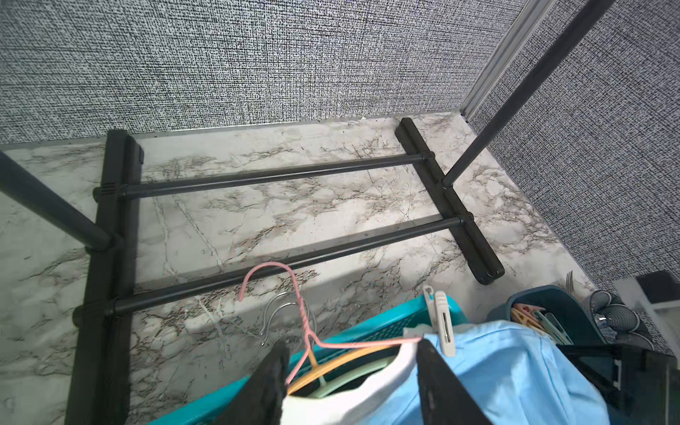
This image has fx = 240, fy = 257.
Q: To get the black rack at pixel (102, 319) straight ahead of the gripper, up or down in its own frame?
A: down
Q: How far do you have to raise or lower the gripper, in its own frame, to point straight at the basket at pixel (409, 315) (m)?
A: 0.13 m down
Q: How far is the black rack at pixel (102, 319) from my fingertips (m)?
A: 0.31 m
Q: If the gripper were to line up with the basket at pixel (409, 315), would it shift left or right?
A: right
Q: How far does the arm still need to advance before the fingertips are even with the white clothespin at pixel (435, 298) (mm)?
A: 121 mm
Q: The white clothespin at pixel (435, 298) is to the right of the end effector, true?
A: yes
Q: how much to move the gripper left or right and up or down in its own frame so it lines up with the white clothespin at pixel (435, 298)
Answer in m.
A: 0.09 m right, 0.09 m down
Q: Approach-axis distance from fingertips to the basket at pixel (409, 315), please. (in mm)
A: 131 mm
